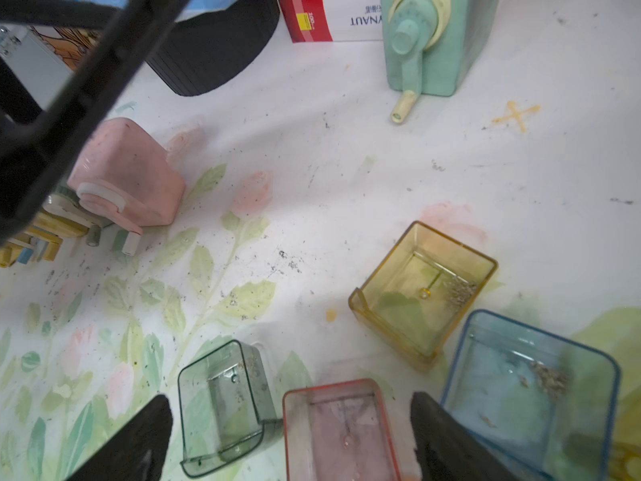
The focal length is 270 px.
**Check which of the spot at pixel (x=355, y=339) and the spot at pixel (x=162, y=278) is farther from the camera.**
the spot at pixel (x=162, y=278)

**Compared to the spot at pixel (x=343, y=396), how much farther from the lens is the spot at pixel (x=499, y=117) in cm?**
4.5 cm

**Any idea how far the spot at pixel (x=343, y=396) is from the spot at pixel (x=251, y=389) in cm?**
5.3 cm

**Depth estimate for the spot at pixel (x=251, y=389), please. (Unit: cm)**
14.7 cm

**From the camera's point of view, which is nearer: the spot at pixel (x=75, y=245) or the spot at pixel (x=259, y=192)?**
the spot at pixel (x=259, y=192)

